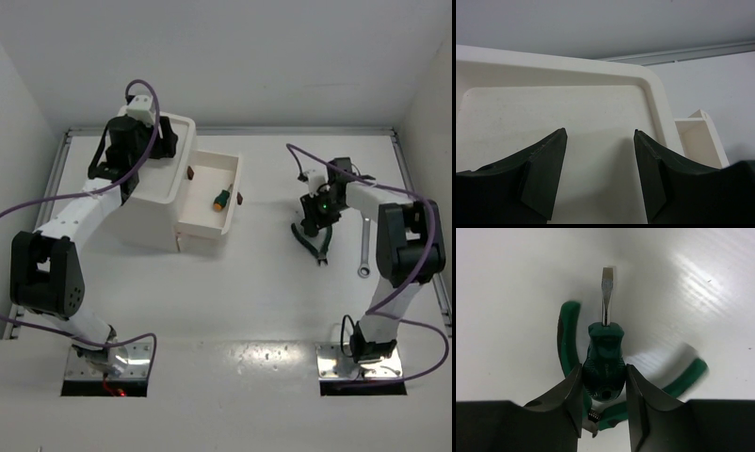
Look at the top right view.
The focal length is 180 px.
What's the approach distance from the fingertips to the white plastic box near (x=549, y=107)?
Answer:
That'd be 1.1in.
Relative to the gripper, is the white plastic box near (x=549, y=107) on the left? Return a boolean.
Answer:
True
